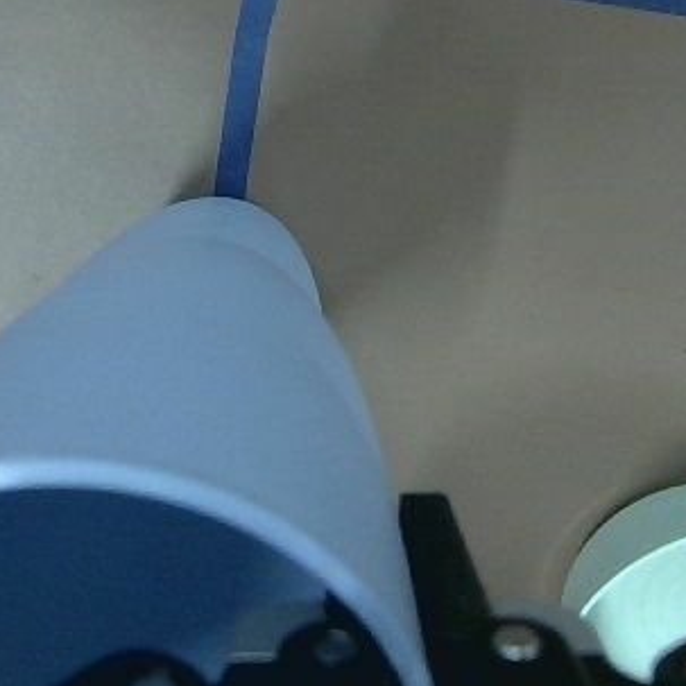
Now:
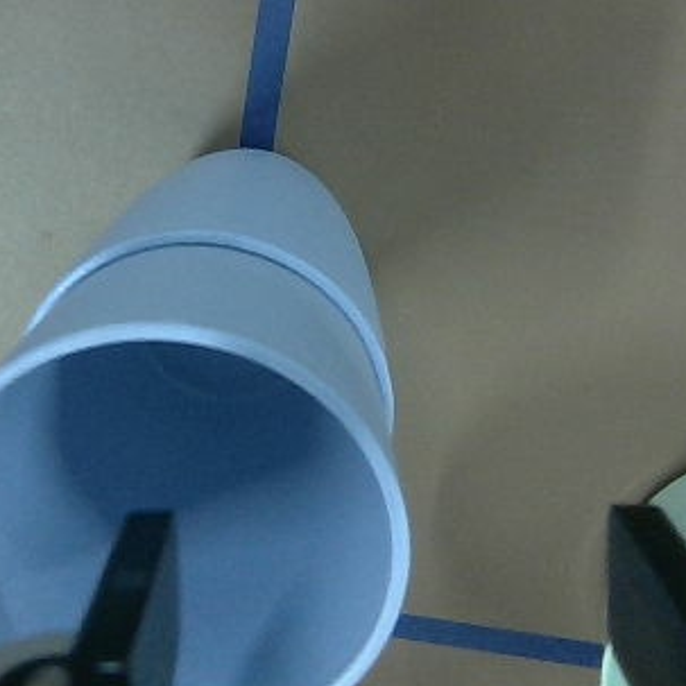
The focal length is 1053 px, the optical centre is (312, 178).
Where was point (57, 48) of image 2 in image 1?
[46, 107]
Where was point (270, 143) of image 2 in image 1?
[241, 192]
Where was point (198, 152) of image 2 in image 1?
[173, 199]
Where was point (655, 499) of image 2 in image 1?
[604, 526]
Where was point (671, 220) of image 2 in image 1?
[614, 265]
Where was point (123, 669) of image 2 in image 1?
on the gripper
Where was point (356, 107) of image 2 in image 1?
[321, 160]
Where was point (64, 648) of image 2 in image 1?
on the gripper
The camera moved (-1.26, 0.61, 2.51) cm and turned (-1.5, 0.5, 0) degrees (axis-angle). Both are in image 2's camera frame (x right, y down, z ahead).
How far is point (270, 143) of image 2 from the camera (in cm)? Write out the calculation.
In image 1: (241, 192)
Lens distortion: small
Without the rotation = (241, 192) rotated by (1.5, -0.5, 0) degrees = (232, 164)
Disparity in x = 232 - 270 = -38 px
Pixels from centre = 232 - 312 = -80 px
Depth = (focal length × move right - pixels from centre × move ahead) / disparity = (1053 × (-1.26) - (-80) × 2.51) / (-38) = (-1326.78 - (-200.8)) / (-38) = -1125.98 / (-38) = 29.6 cm
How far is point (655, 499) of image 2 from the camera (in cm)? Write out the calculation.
In image 1: (604, 526)
Lens distortion: small
Without the rotation = (604, 526) rotated by (1.5, -0.5, 0) degrees = (592, 495)
Disparity in x = 592 - 655 = -63 px
Pixels from centre = 592 - 312 = 280 px
Depth = (focal length × move right - pixels from centre × move ahead) / disparity = (1053 × (-1.26) - 280 × 2.51) / (-63) = (-1326.78 - 702.8) / (-63) = -2029.58 / (-63) = 32.2 cm
